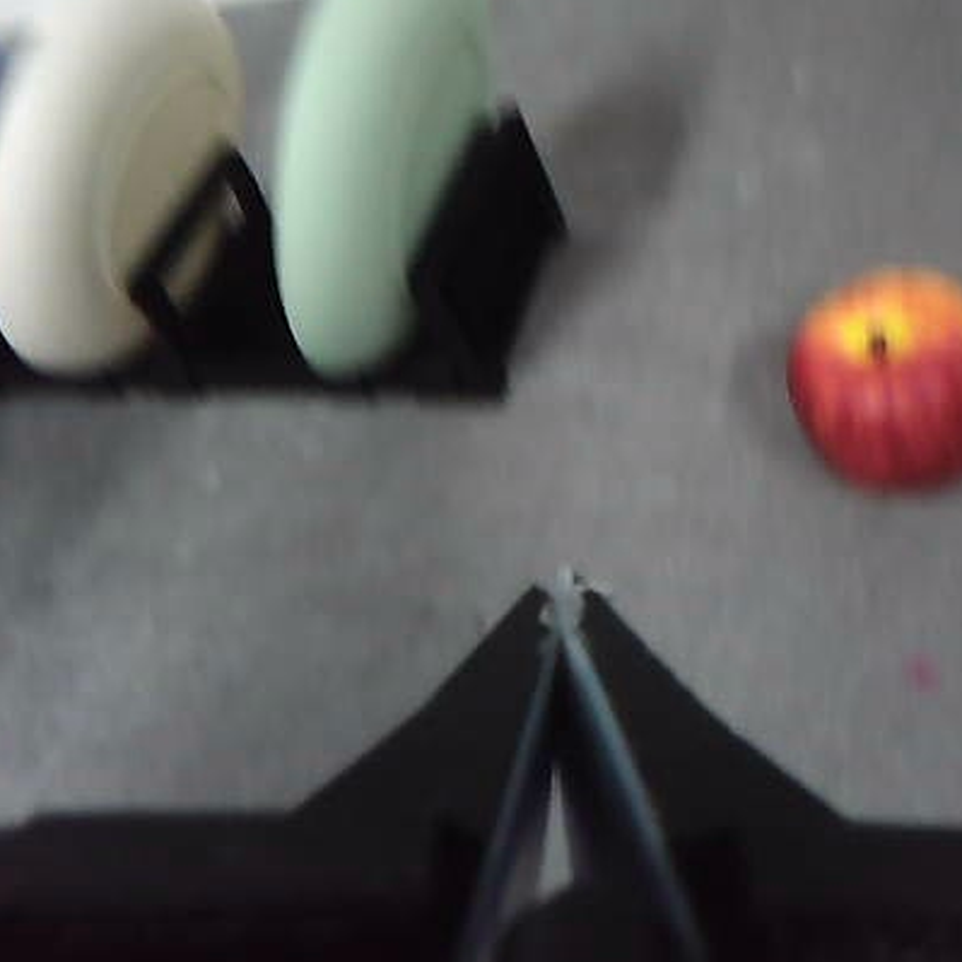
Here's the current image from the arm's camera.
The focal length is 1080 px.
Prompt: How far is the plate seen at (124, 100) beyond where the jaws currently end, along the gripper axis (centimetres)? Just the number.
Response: 35.8

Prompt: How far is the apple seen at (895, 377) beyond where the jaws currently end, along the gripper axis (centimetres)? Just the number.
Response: 22.9

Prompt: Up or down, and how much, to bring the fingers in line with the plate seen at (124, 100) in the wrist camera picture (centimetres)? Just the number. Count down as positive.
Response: -2.4

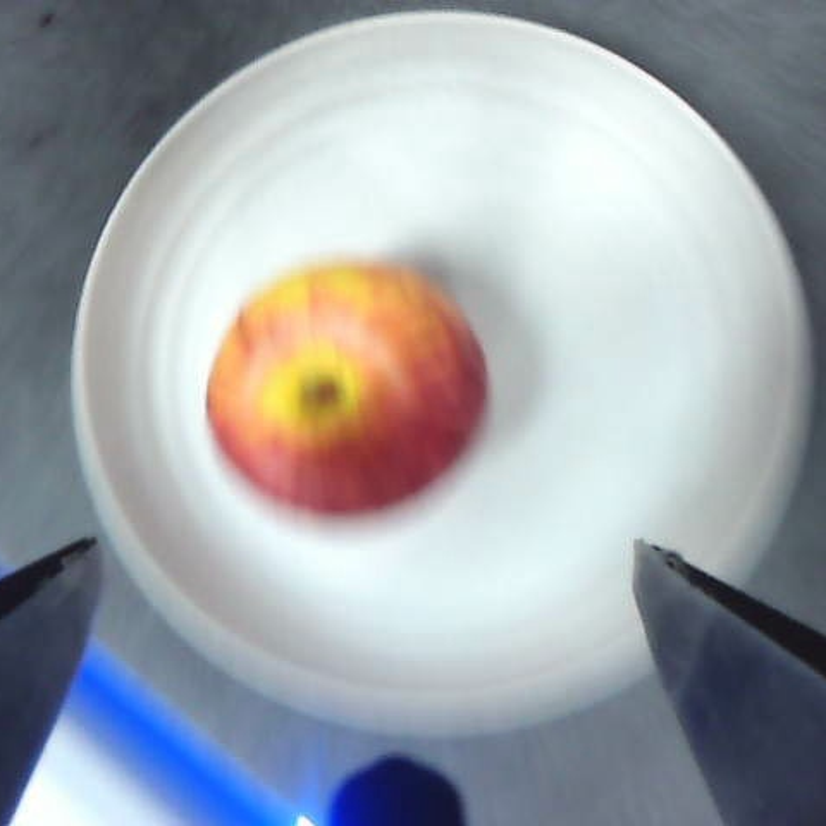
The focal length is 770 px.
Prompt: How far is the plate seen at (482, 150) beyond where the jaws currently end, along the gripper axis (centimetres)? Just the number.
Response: 12.9

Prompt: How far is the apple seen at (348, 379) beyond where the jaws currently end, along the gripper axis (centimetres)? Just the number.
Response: 5.3

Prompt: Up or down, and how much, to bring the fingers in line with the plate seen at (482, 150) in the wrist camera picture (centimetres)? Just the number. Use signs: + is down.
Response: -6.1

